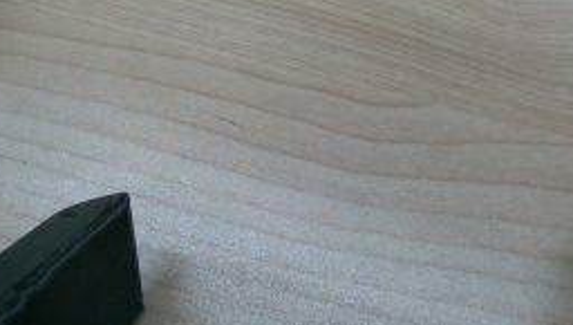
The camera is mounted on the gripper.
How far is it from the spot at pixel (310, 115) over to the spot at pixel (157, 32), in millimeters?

I'd say 48mm.

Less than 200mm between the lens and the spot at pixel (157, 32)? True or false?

True

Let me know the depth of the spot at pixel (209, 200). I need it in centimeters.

Roughly 11cm from the viewpoint.

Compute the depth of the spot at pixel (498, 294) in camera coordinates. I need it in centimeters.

9cm, roughly.

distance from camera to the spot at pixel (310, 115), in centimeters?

I'd say 12cm.

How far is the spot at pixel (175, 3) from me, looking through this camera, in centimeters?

Somewhere near 14cm.

